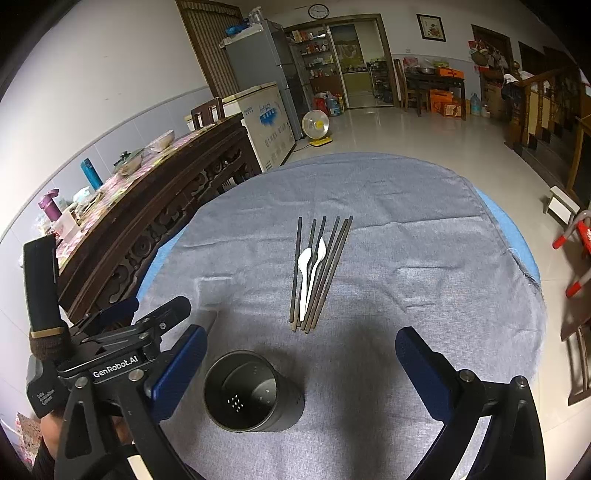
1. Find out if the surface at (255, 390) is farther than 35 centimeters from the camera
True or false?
false
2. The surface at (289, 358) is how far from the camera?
28.8 centimeters
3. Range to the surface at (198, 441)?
21.9 centimeters
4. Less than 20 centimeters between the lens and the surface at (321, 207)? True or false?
false
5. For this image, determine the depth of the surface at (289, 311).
33.9 centimeters
